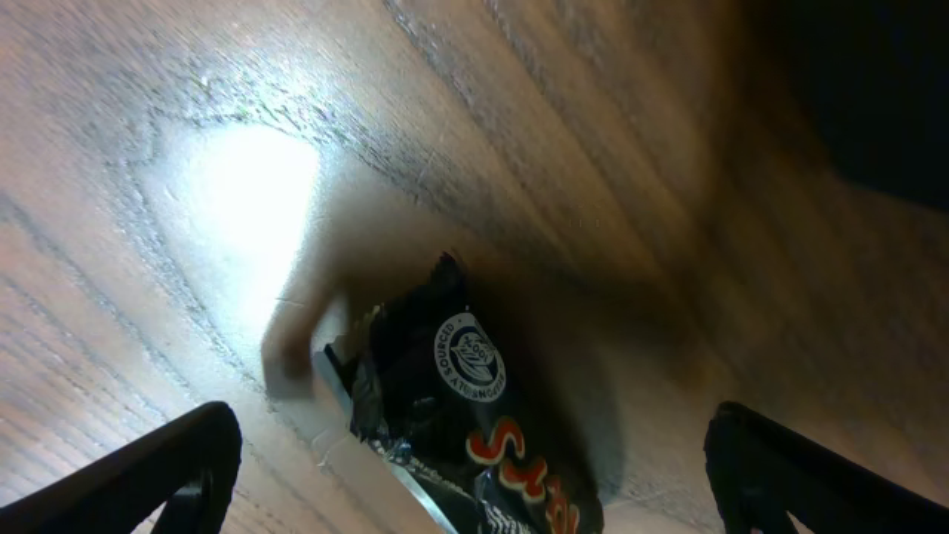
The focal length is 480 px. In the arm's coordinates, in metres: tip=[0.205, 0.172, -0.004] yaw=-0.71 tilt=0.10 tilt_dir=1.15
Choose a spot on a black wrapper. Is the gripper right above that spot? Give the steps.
Black wrapper: at (417, 373)
Spot straight below the gripper: (469, 441)
Error right in the picture ≈ -0.008 m
Error up in the picture ≈ 0.022 m
Picture right, in the arm's axes = (cos(yaw), sin(yaw)) = (cos(-0.71), sin(-0.71)) = (0.758, -0.652)
Picture up, in the arm's axes = (-sin(yaw), cos(yaw)) = (0.652, 0.758)
Move = error right × picture right + error up × picture up = -0.008 × (0.758, -0.652) + 0.022 × (0.652, 0.758) = (0.008, 0.022) m
New position = tip + move = (0.205, 0.172) + (0.008, 0.022) = (0.213, 0.194) m
Length of the move = √(0.008² + 0.022²) = 0.023 m
Lined up (within 0.02 m)? 0.023 ≥ 0.02, so no
